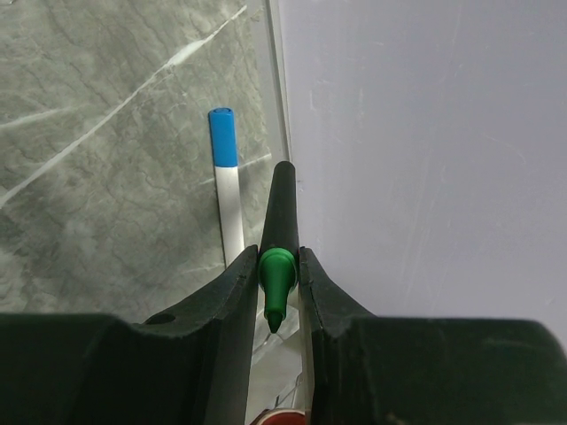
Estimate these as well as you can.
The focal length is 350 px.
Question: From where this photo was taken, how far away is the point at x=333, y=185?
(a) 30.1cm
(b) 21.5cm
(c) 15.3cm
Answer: a

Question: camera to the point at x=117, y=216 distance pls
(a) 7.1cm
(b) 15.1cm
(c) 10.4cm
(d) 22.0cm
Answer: b

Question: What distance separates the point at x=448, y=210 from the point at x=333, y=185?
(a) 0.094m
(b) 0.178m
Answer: a

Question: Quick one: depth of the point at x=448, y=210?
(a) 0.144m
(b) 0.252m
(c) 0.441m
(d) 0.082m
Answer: b

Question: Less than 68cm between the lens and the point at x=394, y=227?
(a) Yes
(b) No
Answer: a

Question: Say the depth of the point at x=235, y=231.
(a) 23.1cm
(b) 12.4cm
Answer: a

